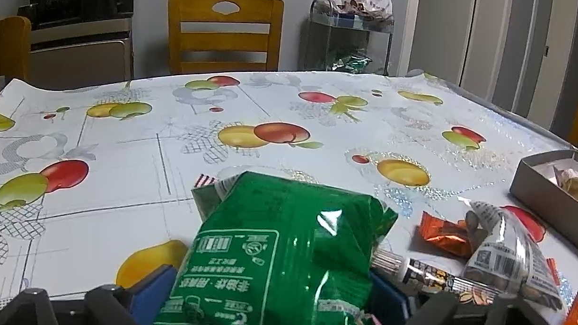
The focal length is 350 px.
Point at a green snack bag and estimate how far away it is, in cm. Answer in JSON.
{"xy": [281, 273], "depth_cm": 11.3}
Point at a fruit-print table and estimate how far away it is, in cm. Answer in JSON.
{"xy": [111, 173], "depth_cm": 28.8}
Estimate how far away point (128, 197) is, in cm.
25.9
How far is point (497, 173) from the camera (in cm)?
34.8
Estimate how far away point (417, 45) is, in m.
2.480
